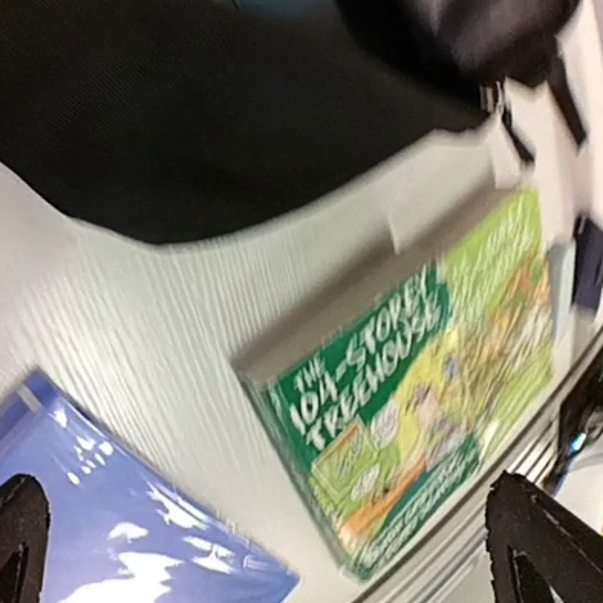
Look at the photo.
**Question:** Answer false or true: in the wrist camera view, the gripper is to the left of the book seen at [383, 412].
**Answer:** true

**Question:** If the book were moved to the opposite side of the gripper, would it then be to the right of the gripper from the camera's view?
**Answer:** no

